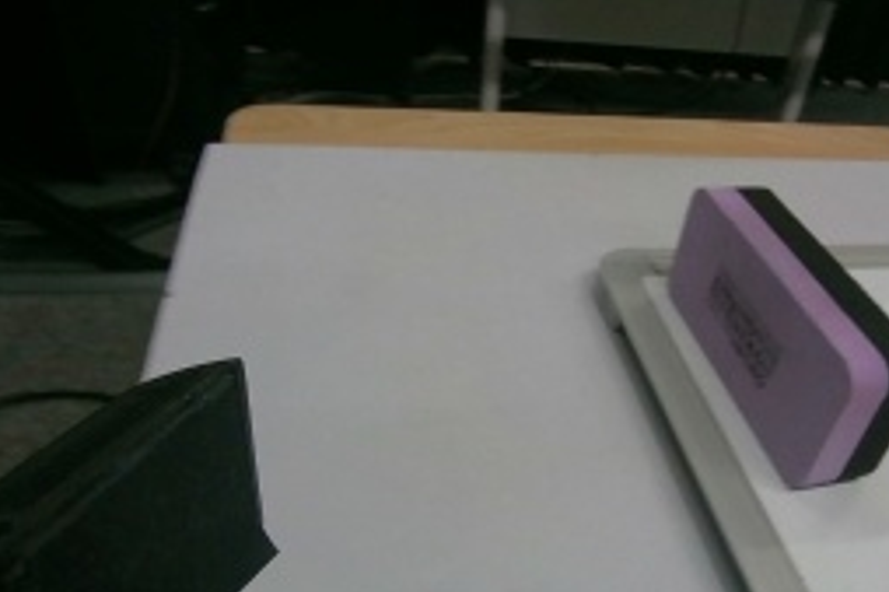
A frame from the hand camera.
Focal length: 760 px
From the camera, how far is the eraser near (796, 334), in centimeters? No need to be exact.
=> 23
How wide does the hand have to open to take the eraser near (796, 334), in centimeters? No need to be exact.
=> 6
